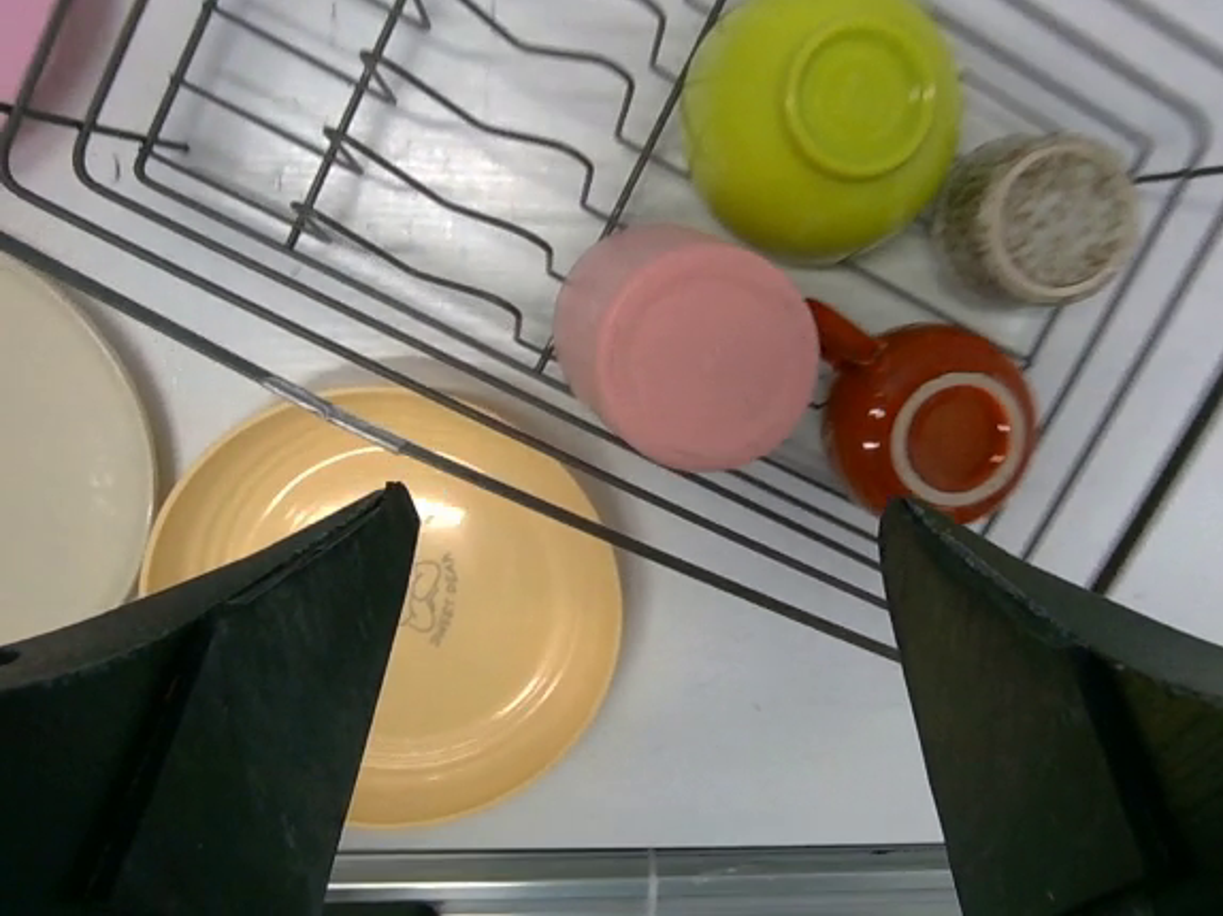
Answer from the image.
**Question:** Determine the physical width of the grey-beige speckled cup @ (1034, 222). In mm, please.
**Answer:** 76mm

**Question:** distance from camera to the grey-beige speckled cup @ (1034, 222) (mm)?
**Answer:** 318mm

**Question:** Where along the depth axis is the rack @ (414, 94), counting from the camera (mm)?
**Answer:** 344mm

**Question:** Report the depth value at the red mug @ (930, 416). In mm, please.
**Answer:** 302mm

